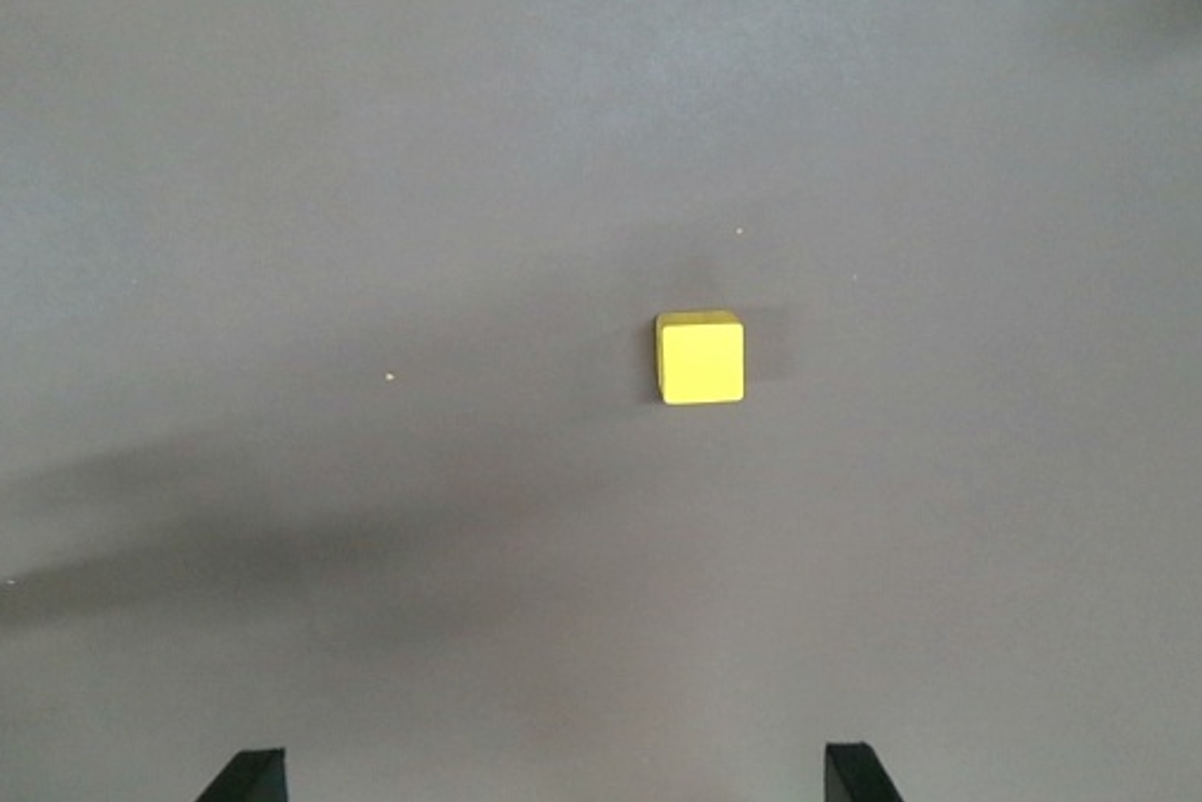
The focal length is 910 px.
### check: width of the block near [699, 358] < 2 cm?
no

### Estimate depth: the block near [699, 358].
55.6 cm

